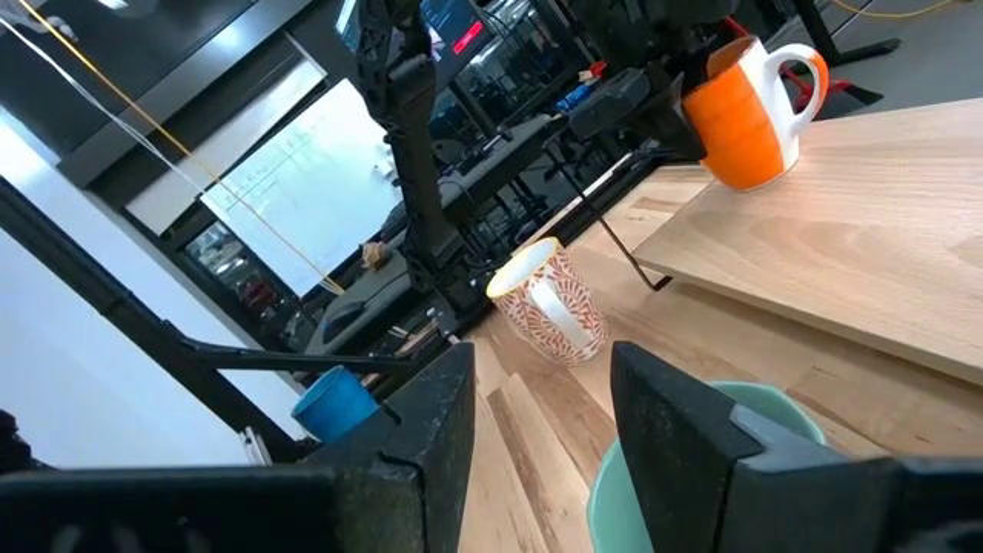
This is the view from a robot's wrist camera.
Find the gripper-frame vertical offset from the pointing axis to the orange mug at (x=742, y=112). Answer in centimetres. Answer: Shift 4.1 cm up.
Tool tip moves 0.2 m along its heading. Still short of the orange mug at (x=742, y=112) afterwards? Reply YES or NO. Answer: YES
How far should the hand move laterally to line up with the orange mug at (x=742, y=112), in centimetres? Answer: Just about 17.5 cm right.
